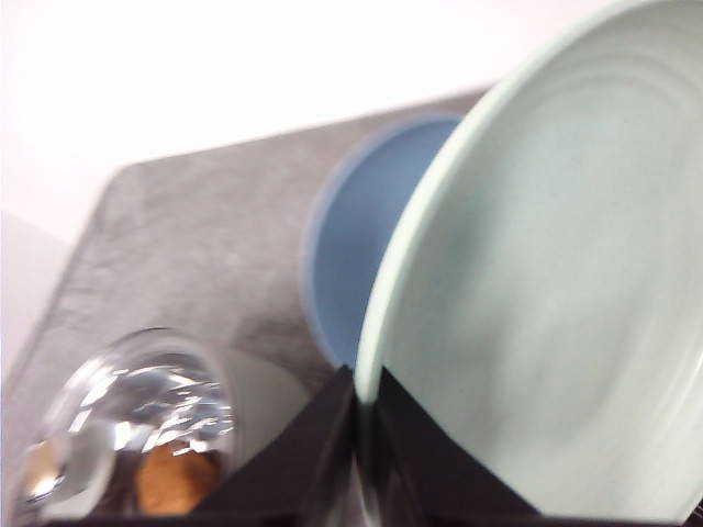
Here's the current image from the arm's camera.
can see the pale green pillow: no
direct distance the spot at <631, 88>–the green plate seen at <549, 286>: 62mm
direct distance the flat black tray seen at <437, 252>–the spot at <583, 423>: not in frame
